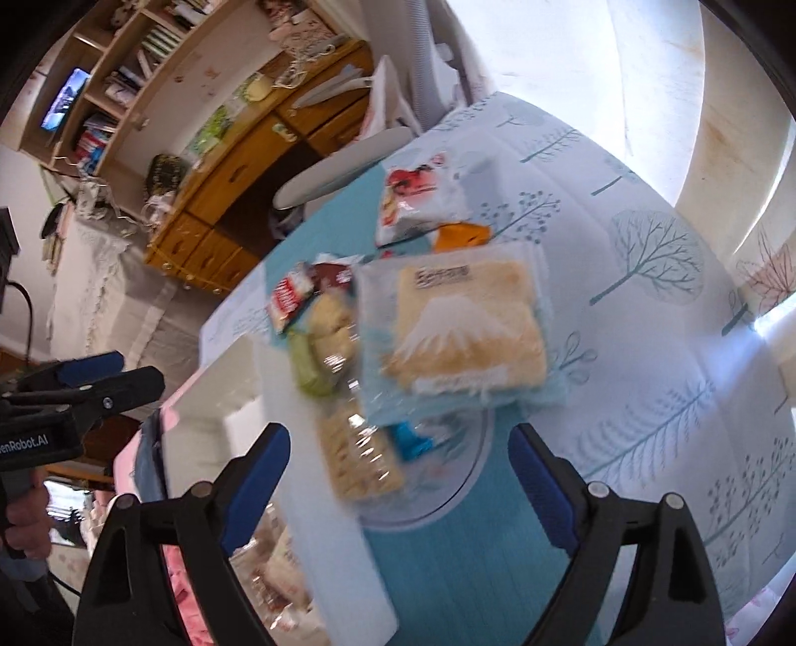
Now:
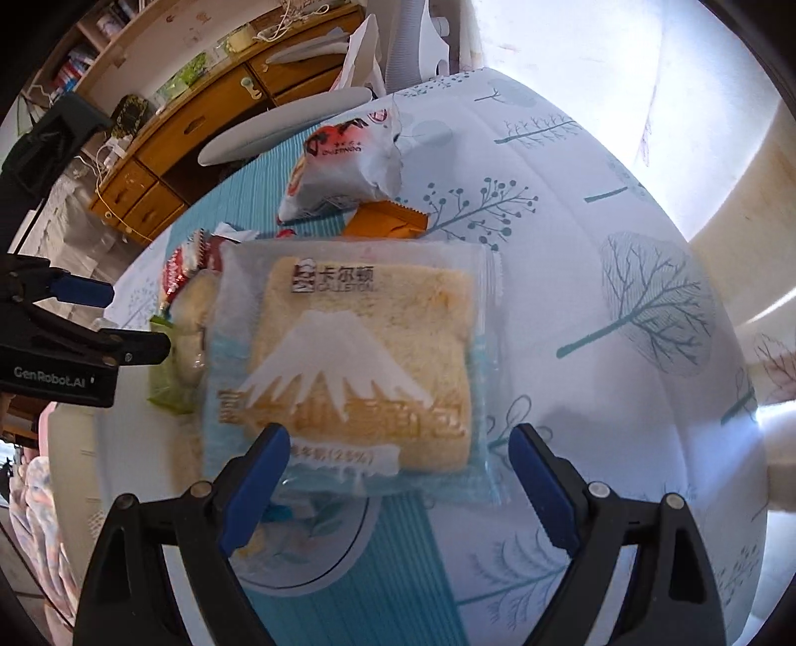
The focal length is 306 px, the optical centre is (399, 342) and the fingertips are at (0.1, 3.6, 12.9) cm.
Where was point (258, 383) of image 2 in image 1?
[410, 345]
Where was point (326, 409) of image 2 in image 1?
[457, 353]
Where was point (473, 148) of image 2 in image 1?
[506, 170]
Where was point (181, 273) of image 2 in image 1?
[296, 295]
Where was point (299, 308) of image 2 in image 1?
[426, 298]
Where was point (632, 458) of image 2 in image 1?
[656, 366]
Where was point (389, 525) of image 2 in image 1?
[502, 436]
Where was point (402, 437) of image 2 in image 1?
[506, 360]
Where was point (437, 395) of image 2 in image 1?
[521, 334]
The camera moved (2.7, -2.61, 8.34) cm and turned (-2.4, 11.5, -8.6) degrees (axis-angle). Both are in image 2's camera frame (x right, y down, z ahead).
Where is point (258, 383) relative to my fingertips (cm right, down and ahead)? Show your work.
Same point in image 1: (410, 345)
Lens distortion: too large to triangulate
Depth ≈ 12.3 cm
Right of the camera ≈ -6.1 cm
Down from the camera ≈ 1.8 cm
Offset = (right, down, depth) − fingertips = (-6.1, 1.8, 12.3) − (0.1, 3.6, 12.9) = (-6.2, -1.8, -0.6) cm
Between the fingers? no
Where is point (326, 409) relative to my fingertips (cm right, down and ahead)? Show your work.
Same point in image 1: (457, 353)
Lens distortion: small
Corrected for the turn = (457, 353) rotated by (2.4, -11.5, 8.6) degrees = (394, 344)
Shift in x = 394 − 326 = 68 px
Pixels from centre = 394 − 399 = -5 px
Depth = (focal length × move right − pixels from centre × move ahead) / shift = (306 × 2.7 − (-5) × 8.34) / 68 = (826.2 − (-41.7)) / 68 = 867.9 / 68 = 12.8 cm
Right of the camera ≈ -3.2 cm
Down from the camera ≈ 2.9 cm
Offset = (right, down, depth) − fingertips = (-3.2, 2.9, 12.8) − (0.1, 3.6, 12.9) = (-3.3, -0.7, -0.1) cm
Between the fingers? maybe
